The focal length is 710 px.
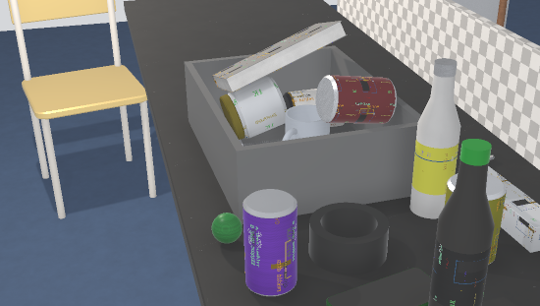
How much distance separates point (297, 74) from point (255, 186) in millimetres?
432

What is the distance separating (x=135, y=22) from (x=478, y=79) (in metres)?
0.975

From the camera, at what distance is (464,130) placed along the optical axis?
1.327m

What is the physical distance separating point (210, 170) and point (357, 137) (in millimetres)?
284

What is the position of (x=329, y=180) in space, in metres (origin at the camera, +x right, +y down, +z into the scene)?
(0.088, 0.041, 1.051)

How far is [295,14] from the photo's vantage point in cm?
206.7

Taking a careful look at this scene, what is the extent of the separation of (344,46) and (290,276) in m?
1.015

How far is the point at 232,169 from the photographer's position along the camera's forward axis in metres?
1.032

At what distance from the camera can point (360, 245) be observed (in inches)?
35.60

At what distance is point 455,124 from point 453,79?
0.064 metres

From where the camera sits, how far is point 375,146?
3.440 ft

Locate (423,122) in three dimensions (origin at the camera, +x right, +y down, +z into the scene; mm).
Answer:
(216, -43, 1000)

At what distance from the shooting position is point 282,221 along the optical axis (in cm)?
83.6

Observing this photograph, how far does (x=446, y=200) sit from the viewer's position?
0.926 meters

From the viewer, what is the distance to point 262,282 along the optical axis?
87.2 centimetres

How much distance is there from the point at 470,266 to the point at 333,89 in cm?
40.5

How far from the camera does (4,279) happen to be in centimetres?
247.6

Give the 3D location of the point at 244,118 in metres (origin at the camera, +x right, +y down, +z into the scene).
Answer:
(-0.042, -0.057, 1.191)
